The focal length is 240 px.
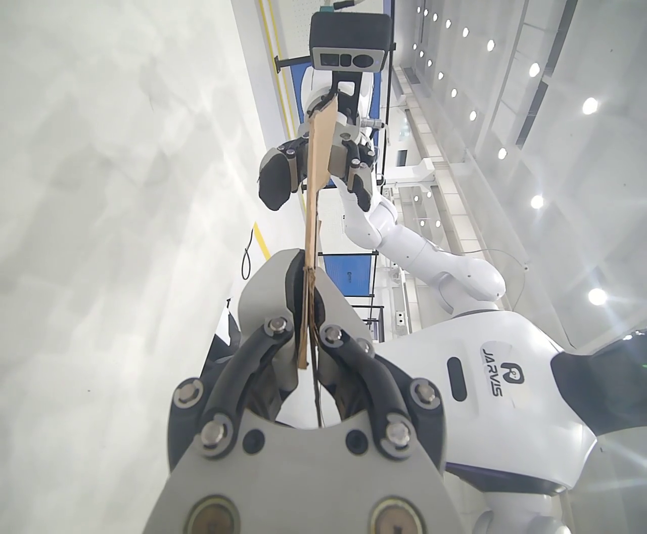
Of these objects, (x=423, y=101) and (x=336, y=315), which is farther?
(x=423, y=101)

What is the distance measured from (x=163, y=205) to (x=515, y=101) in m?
5.428

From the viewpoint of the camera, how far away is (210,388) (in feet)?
0.243

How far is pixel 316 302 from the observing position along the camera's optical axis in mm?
109

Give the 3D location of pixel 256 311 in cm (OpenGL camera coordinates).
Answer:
(-2.1, -1.6, -9.7)

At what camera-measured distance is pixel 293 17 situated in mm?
2059

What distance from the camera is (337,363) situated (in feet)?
0.272

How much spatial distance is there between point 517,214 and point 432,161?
7.706 feet

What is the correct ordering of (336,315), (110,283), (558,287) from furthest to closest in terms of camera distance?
(558,287) > (110,283) > (336,315)

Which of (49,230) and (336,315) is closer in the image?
(336,315)

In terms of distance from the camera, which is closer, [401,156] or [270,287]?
[270,287]

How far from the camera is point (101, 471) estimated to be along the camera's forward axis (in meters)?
0.205

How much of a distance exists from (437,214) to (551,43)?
328.5 cm

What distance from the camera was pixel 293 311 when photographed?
101 millimetres

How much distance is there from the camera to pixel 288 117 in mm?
2804

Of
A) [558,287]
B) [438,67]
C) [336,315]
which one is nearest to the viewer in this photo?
[336,315]

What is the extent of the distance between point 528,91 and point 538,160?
1.055 m

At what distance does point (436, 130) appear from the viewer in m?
5.513

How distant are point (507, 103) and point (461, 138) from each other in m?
1.243

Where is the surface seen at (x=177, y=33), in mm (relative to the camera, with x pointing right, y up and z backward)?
(-173, 312, -292)

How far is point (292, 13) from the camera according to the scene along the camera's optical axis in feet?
6.661

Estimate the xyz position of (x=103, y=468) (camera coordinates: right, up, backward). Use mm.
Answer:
(-194, -185, -206)

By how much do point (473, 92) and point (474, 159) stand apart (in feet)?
4.108
